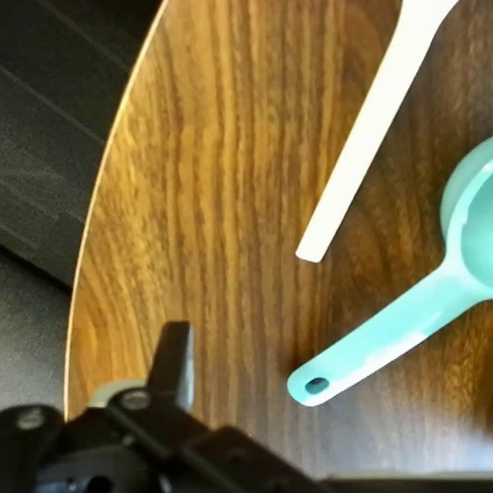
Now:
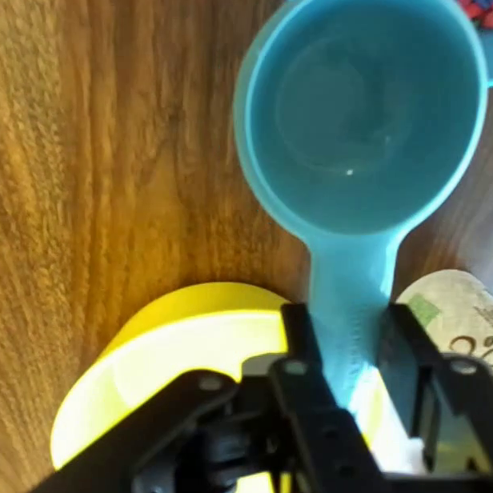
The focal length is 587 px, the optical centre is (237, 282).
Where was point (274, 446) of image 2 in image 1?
on the gripper
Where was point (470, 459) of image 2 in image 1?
on the gripper
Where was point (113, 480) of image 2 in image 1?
on the gripper
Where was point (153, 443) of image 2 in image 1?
on the gripper
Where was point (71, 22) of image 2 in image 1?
out of view
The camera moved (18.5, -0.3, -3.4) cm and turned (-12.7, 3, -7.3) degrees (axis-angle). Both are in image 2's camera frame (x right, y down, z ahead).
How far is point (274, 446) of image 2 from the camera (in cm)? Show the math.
In image 1: it moves with the camera, so can't triangulate
Depth ~ 12.0 cm
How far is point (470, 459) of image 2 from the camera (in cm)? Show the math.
In image 1: it moves with the camera, so can't triangulate
Depth ~ 10.1 cm
